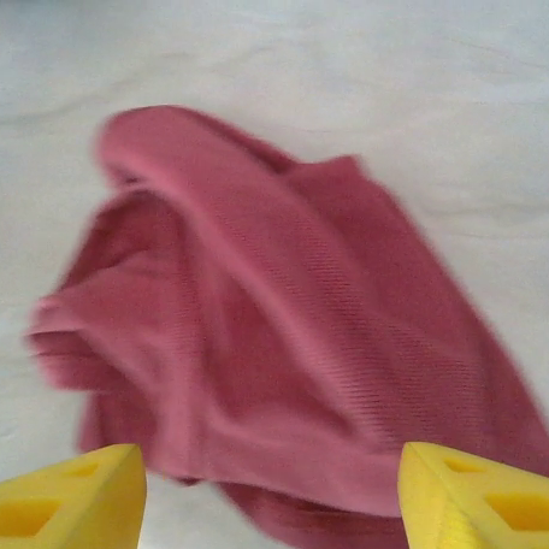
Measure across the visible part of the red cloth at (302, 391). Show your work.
Real span ≈ 17.7 cm
Edge pixels: (254, 522), (379, 187)
Apparent span = √((379 - 254)² + (522 - 187)²) = 358 px
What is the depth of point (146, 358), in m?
0.216
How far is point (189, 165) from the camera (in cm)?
21.0
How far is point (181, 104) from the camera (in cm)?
31.1
